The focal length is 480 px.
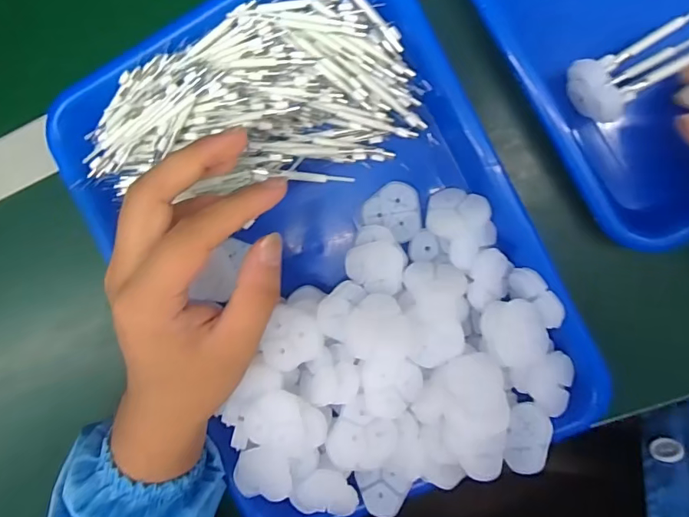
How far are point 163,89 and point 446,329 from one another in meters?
0.22

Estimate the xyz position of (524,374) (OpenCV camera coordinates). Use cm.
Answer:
(10.5, 6.7, 29.5)

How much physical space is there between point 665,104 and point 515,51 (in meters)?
0.09

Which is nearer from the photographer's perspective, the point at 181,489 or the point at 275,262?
the point at 275,262

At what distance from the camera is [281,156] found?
0.979 ft

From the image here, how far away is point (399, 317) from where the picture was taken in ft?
0.95

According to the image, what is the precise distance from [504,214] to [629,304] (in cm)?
14.5

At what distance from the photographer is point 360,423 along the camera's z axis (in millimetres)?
299

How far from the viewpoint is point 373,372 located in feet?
0.95

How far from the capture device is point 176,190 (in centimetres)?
22.6

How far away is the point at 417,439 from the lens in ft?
0.95

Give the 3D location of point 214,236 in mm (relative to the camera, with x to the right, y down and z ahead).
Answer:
(-60, -11, 217)

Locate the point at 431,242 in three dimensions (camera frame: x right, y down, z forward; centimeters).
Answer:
(5.5, -1.1, 30.6)

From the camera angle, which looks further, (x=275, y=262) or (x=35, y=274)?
(x=35, y=274)

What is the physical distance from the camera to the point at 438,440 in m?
0.29

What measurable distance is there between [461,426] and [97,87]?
1.018ft

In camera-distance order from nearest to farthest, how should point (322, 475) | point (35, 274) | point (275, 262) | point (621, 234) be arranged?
point (275, 262), point (621, 234), point (322, 475), point (35, 274)

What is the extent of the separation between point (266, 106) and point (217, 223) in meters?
0.10

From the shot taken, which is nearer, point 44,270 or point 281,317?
point 281,317

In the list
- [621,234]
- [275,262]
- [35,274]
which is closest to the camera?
[275,262]

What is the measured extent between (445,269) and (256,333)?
0.12 m

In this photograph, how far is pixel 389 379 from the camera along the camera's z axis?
290 millimetres

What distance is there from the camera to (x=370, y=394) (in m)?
0.29
